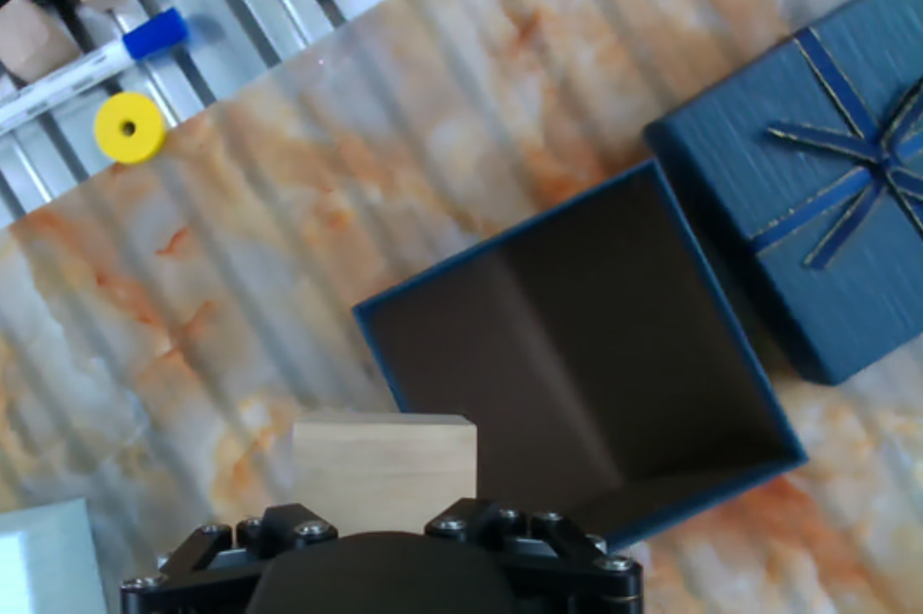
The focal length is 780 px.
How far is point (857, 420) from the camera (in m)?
0.399
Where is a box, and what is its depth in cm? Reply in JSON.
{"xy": [562, 337], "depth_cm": 40.5}
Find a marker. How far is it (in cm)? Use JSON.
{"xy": [165, 32], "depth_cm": 40.2}
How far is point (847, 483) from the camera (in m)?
0.400
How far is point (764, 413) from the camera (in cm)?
35.7
